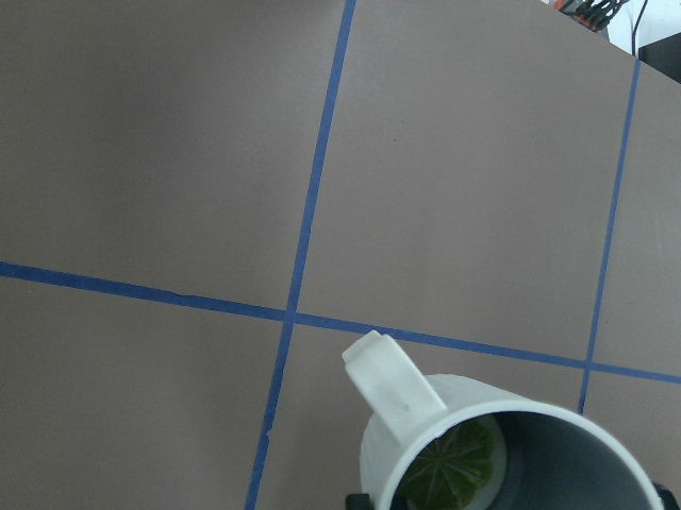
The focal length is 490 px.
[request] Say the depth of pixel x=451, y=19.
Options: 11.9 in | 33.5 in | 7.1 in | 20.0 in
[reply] 20.0 in
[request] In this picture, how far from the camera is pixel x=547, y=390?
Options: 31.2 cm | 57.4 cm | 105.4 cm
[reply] 57.4 cm
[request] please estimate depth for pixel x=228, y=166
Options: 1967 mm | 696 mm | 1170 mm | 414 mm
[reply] 414 mm
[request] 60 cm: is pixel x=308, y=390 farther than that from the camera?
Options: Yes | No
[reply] No
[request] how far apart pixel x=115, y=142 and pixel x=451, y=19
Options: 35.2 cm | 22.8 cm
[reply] 35.2 cm
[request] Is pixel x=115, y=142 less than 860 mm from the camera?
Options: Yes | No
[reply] Yes
